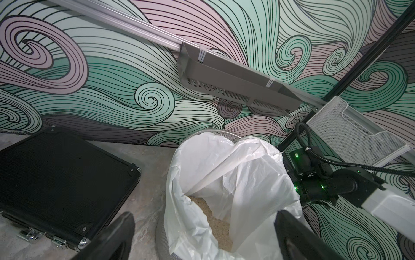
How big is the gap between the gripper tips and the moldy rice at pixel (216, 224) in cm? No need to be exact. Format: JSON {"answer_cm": 41}
